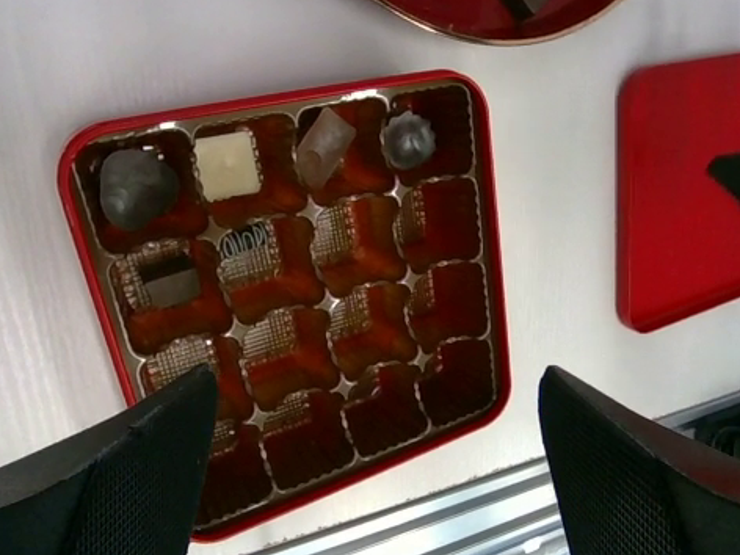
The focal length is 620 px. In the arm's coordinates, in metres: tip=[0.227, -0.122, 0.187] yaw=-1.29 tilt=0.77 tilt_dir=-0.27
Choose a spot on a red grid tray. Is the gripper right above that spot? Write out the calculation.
Red grid tray: at (491, 297)
Going straight down, the gripper lands at: (222, 266)
Gap right in the image ≈ 0.129 m
Gap up in the image ≈ -0.021 m
Image right, in the arm's axes = (cos(yaw), sin(yaw)) = (cos(-1.29), sin(-1.29)) = (0.277, -0.961)
Image up, in the arm's axes = (-sin(yaw), cos(yaw)) = (0.961, 0.277)
Move = gap right * image right + gap up * image up = 0.129 * (0.277, -0.961) + (-0.021) * (0.961, 0.277) = (0.016, -0.130) m
Goal = tip + move = (0.227, -0.122) + (0.016, -0.130) = (0.243, -0.252) m
Length of the move = sqrt(0.016^2 + (-0.130)^2) = 0.131 m
Lined up (within 0.02 m)? 0.131 >= 0.02, so no
